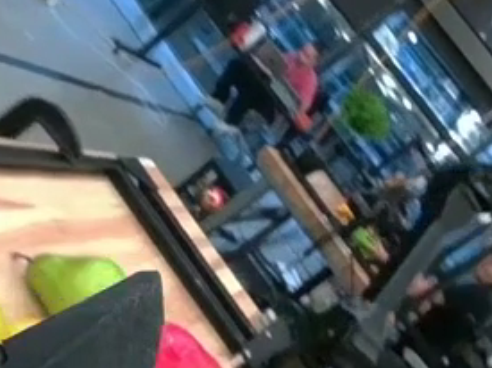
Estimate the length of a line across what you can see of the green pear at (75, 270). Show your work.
Real size: about 6.6 cm
Edge pixels: (32, 292), (102, 257)
Apparent size = sqrt((102 - 32)^2 + (292 - 257)^2) = 78 px
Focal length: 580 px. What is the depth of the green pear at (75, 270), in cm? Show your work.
Distance from the camera = focal length * real size / apparent size = 580 * 6.6 / 78 = 49.1 cm
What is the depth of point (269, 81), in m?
4.077
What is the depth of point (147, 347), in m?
0.097
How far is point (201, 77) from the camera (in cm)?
462.5
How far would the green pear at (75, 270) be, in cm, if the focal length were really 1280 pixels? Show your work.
Distance from the camera = focal length * real size / apparent size = 1280 * 6.6 / 78 = 108.3 cm
